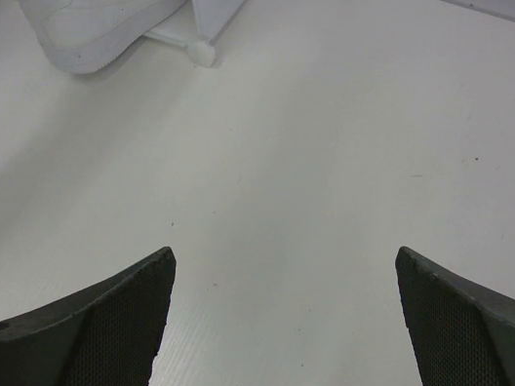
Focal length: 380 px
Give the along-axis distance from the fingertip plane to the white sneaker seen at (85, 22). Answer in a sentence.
The white sneaker seen at (85, 22) lies ahead of the gripper tips, along the gripper axis, by 36.5 cm.
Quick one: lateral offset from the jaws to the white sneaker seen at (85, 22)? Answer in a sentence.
The lateral move that lines the hand up with the white sneaker seen at (85, 22) is 23.1 cm left.
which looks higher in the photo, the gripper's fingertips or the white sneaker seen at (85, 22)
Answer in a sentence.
The white sneaker seen at (85, 22) is higher in the photo.
